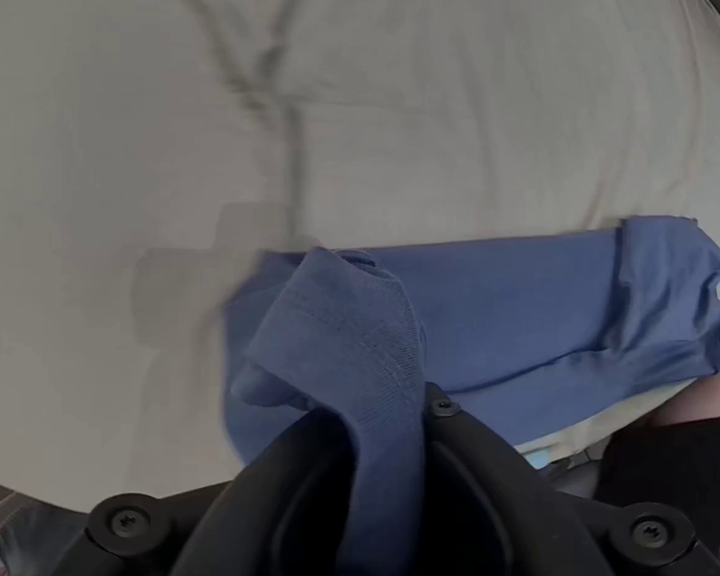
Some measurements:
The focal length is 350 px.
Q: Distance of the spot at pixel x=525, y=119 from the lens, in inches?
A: Around 10.4 inches
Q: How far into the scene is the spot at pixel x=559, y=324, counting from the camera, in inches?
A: Around 9.4 inches
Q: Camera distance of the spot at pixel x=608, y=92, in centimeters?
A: Around 28.5 centimeters
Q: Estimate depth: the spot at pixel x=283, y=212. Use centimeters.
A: Around 23.2 centimeters
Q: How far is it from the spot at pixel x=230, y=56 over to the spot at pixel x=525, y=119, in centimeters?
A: Around 26.4 centimeters
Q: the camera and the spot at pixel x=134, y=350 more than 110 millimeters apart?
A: Yes
